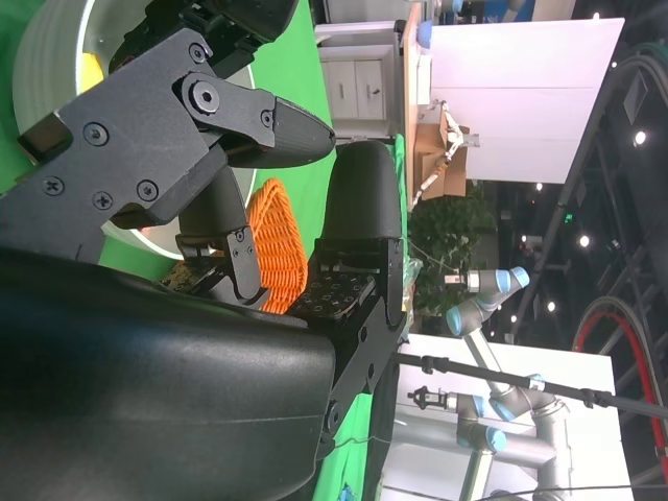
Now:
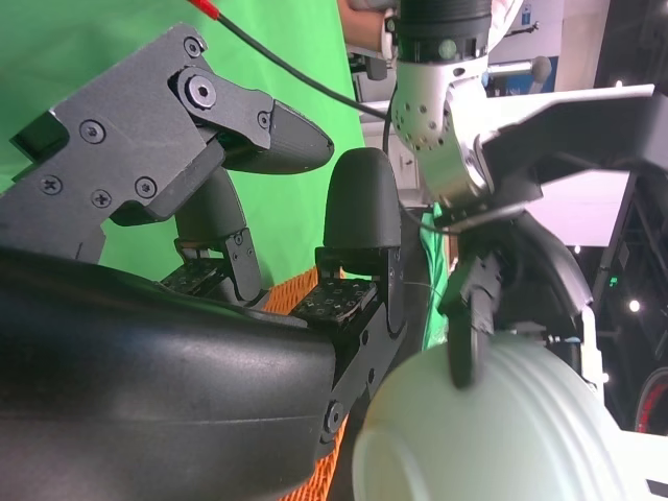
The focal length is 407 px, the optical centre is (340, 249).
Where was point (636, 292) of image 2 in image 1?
[587, 229]
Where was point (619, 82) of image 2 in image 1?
[596, 14]
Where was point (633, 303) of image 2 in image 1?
[583, 238]
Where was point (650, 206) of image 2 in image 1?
[610, 145]
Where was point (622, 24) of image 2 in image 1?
out of view
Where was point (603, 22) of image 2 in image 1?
out of view
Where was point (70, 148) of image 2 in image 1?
on the gripper
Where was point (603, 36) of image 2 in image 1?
out of view
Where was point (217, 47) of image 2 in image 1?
out of view
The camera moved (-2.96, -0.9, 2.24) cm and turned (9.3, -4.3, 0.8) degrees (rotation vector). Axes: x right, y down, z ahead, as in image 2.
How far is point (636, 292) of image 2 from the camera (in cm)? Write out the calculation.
Match in image 1: (587, 229)
Lens distortion: small
Without the rotation = (587, 229) rotated by (-9.3, 4.3, -0.8) degrees = (632, 292)
Disparity in x = 632 - 636 = -4 px, too small to triangulate
Depth by eye ≈ 402.7 cm
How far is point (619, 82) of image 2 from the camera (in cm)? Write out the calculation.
Match in image 1: (596, 14)
Lens distortion: small
Without the rotation = (596, 14) rotated by (-9.3, 4.3, -0.8) degrees = (616, 83)
Disparity in x = 616 - 619 = -3 px, too small to triangulate
Depth by eye ≈ 393.0 cm
